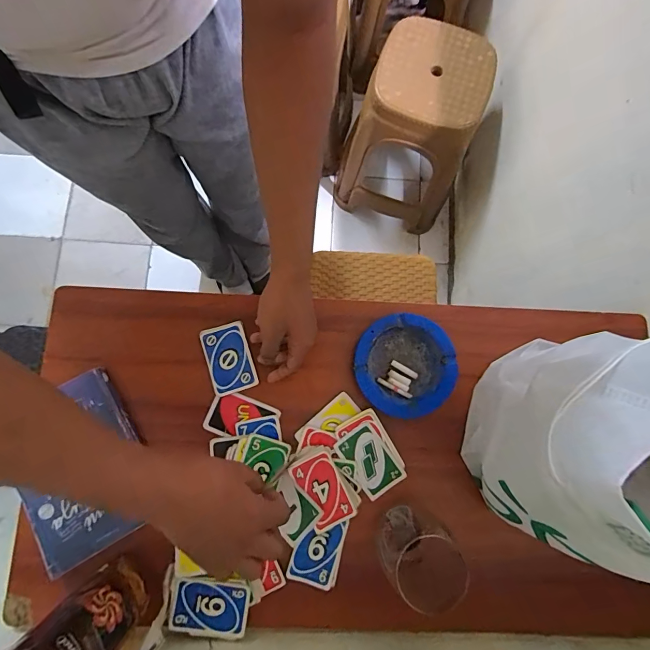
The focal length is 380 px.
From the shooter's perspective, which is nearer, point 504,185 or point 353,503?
point 353,503

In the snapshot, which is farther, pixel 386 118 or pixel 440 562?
pixel 386 118

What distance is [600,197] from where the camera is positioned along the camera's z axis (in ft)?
2.175

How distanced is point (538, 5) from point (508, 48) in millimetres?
144

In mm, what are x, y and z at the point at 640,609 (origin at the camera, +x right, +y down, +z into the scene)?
(399, 360, 480)

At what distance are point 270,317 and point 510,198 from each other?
0.817 m

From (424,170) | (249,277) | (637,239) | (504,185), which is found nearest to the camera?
(637,239)

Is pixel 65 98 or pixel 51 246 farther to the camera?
pixel 51 246

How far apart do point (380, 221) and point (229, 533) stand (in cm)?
118.0

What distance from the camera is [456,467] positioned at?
0.490 m

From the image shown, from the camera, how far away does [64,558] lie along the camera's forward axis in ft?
1.389

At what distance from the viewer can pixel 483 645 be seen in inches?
16.79

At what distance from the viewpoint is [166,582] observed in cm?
43.9

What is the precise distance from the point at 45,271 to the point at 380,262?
43.79 inches

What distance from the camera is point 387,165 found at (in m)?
1.329

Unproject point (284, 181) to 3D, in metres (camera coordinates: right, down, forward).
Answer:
(-0.040, -0.139, 0.371)

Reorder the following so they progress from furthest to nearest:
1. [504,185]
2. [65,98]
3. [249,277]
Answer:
[249,277] → [504,185] → [65,98]

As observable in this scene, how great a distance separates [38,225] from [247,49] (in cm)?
132.2

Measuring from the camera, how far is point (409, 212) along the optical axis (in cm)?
116.3

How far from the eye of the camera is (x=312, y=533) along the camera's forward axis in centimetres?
46.1

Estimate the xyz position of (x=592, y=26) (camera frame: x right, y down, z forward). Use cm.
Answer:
(47.2, -52.6, 67.1)

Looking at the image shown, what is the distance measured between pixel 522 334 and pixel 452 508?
0.836 ft

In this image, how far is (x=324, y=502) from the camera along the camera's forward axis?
46.6 centimetres
